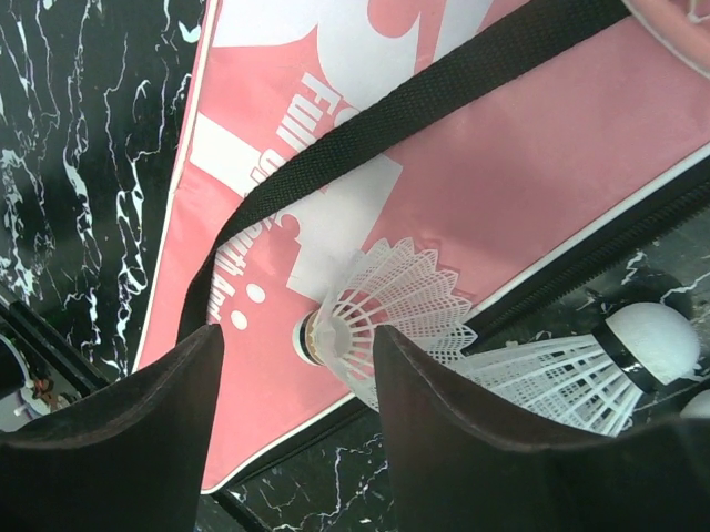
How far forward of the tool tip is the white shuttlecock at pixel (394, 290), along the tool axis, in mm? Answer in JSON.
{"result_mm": 44}
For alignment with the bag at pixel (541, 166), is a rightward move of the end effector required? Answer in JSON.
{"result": true}
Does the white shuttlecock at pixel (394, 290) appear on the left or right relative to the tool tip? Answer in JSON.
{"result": "right"}
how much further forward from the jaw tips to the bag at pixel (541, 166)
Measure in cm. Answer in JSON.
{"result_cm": 4.9}
